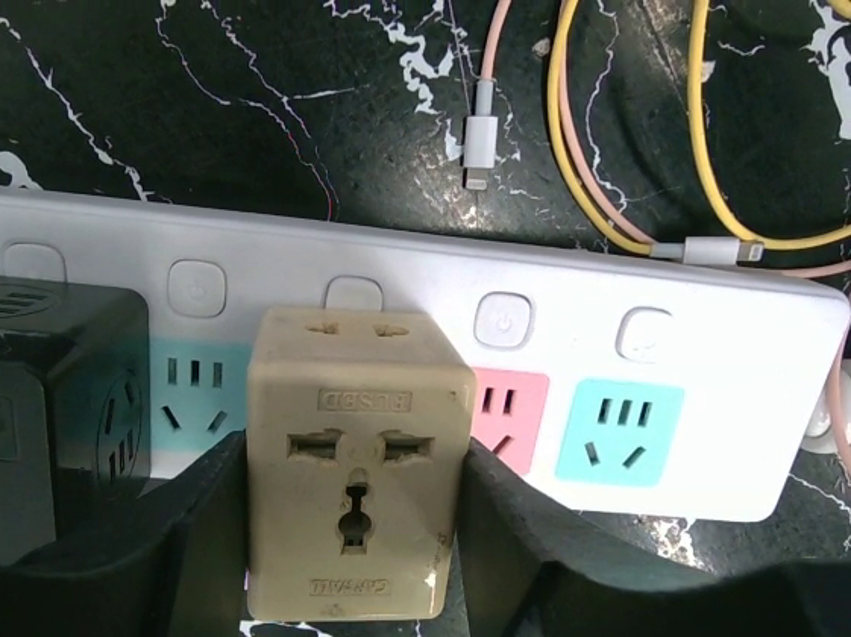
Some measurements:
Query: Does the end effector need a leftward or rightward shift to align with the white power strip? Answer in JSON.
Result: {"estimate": "right"}
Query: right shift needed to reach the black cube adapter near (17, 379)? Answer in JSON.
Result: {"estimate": false}
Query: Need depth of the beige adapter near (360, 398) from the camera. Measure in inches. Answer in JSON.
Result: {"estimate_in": 4.7}
